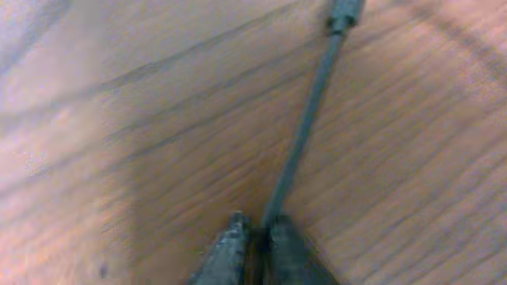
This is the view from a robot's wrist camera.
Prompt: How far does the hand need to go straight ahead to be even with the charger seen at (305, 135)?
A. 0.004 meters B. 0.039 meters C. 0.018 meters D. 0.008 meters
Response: C. 0.018 meters

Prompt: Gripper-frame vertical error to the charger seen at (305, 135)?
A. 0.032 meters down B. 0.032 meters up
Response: B. 0.032 meters up

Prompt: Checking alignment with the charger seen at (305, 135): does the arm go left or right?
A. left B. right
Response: B. right

